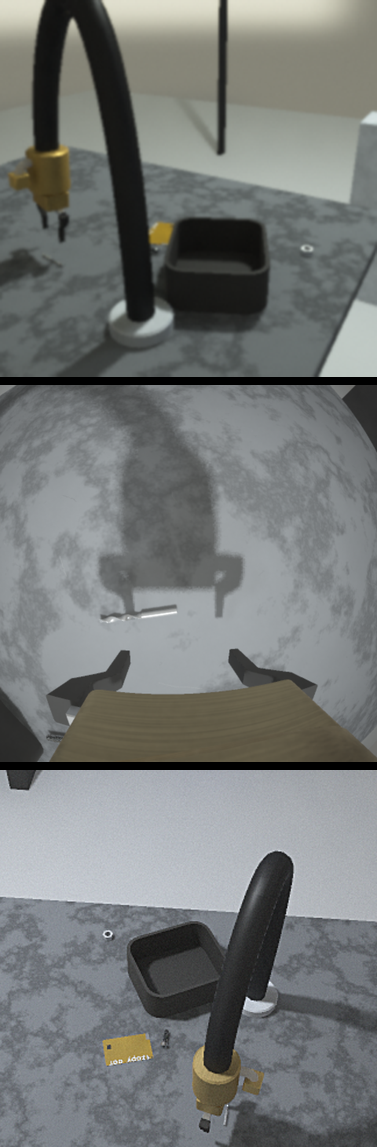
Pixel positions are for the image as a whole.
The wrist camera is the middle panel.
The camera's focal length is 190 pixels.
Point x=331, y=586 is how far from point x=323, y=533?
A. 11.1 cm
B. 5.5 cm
B.
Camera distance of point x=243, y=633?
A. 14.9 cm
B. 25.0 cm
A.
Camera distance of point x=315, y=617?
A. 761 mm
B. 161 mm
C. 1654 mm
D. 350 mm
B.
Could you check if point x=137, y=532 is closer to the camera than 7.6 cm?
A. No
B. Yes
A.
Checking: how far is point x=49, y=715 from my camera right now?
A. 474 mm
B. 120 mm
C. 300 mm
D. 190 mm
B.
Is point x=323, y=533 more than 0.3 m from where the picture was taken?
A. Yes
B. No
B.
